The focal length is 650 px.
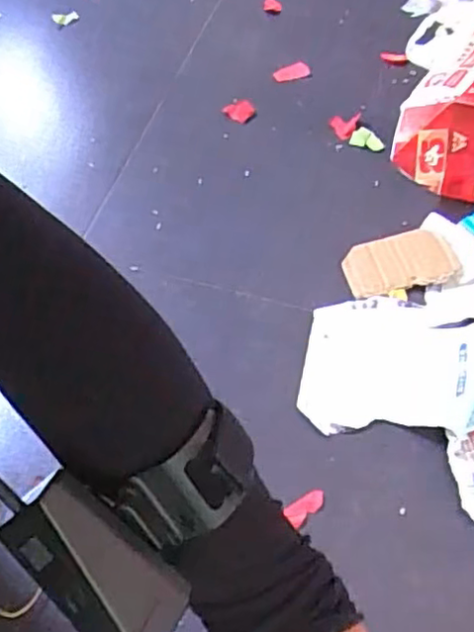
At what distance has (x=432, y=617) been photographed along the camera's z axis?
46.0 cm

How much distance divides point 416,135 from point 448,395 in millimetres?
243

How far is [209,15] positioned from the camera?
2.759 feet

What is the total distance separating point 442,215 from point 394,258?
0.239 feet

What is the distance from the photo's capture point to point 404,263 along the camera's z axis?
1.939ft

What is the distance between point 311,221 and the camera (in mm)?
645

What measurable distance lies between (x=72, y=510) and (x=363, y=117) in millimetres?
572

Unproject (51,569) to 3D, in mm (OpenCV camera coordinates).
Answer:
(-64, 87, 238)

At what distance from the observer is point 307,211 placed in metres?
0.654

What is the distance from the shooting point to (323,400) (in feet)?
1.750

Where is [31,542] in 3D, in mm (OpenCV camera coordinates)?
(-72, 78, 238)

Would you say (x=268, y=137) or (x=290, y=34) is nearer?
(x=268, y=137)

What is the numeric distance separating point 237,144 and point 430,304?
0.278 m

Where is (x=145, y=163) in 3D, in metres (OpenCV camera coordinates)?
(-0.098, -0.165, 0.692)

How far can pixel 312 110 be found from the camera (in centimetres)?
72.7

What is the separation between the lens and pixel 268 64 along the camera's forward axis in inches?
30.90

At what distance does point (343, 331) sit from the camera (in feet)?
1.845

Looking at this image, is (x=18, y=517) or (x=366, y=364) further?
(x=366, y=364)

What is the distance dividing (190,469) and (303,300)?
35.2 centimetres

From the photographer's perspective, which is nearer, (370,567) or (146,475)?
(146,475)

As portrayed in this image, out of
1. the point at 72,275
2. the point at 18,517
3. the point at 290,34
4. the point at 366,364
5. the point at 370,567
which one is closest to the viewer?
the point at 18,517

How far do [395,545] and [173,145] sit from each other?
462 mm

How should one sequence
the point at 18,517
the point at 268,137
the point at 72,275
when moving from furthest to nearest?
the point at 268,137 → the point at 72,275 → the point at 18,517
